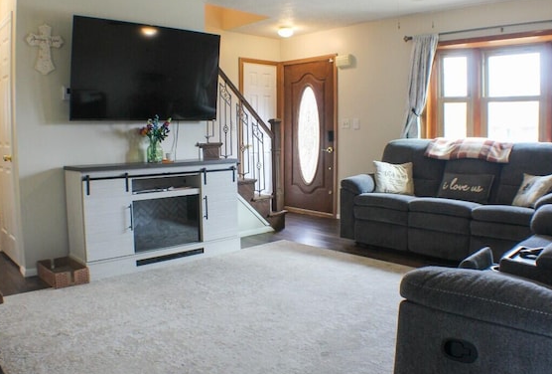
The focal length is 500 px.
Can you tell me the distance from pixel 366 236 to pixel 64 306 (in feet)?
8.59

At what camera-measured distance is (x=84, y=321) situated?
9.65ft

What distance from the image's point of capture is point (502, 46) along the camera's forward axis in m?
4.93

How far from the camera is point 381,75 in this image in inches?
226

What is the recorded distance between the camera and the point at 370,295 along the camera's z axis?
3327 mm

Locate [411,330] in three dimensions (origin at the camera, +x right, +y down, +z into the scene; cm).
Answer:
(44, 47, 163)

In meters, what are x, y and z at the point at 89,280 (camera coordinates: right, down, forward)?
(-1.39, 0.69, 3.71)

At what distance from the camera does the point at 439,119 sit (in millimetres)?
5417

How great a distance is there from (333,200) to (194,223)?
2.47m

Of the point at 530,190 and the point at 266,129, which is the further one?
the point at 266,129

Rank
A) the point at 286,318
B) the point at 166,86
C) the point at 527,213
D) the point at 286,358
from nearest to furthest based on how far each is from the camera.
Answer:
the point at 286,358 → the point at 286,318 → the point at 527,213 → the point at 166,86

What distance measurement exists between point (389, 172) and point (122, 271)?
2603 millimetres

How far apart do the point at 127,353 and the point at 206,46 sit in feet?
9.73

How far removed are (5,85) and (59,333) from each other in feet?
7.67

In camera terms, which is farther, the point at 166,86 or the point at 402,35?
the point at 402,35

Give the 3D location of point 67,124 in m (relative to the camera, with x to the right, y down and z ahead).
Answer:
(-1.69, -0.50, 4.02)

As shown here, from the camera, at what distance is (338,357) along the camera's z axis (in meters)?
2.42

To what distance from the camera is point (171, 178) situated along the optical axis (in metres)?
4.43

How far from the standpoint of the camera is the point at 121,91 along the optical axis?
409 centimetres

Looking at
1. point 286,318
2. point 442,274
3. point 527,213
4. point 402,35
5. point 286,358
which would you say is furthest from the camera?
point 402,35

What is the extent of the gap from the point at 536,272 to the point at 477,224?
5.63 feet

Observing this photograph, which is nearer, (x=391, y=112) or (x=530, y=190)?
(x=530, y=190)

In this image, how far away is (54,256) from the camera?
402 centimetres
